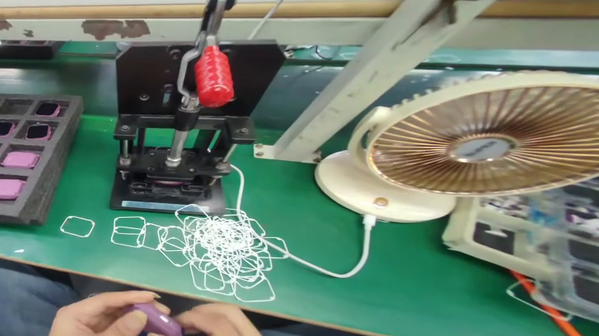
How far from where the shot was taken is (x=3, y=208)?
0.18 metres

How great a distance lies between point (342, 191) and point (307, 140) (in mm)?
105

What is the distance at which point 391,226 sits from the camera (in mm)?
477

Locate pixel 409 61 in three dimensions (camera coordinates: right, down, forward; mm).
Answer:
(85, -131, 381)

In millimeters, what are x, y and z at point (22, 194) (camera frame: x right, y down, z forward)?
(-277, 34, 199)

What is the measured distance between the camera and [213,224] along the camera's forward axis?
365mm

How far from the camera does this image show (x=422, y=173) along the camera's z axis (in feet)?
1.47

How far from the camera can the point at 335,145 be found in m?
0.55

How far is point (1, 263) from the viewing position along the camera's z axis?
27.1 centimetres

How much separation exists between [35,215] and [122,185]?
140 mm

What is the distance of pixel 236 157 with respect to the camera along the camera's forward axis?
0.49 metres

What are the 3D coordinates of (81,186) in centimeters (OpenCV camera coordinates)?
(-28.5, 3.1, 31.9)

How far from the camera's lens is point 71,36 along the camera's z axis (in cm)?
25.8

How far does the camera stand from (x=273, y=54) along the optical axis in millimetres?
279

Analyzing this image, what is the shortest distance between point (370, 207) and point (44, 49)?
33.28 inches

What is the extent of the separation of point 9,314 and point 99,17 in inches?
23.16

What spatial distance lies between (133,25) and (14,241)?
39.4 centimetres
